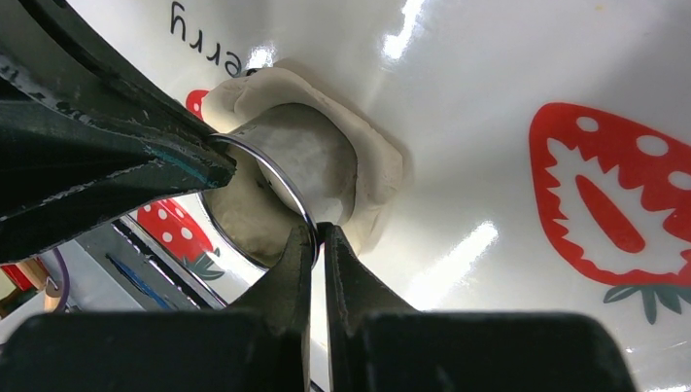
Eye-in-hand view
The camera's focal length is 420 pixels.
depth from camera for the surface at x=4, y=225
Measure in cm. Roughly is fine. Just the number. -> 11
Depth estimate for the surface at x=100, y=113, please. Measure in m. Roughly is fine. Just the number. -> 0.09
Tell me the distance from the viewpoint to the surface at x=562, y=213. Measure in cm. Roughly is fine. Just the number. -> 12
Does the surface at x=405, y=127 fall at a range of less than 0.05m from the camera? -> no
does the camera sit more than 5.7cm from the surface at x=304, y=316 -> yes
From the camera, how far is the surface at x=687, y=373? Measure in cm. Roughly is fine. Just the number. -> 12
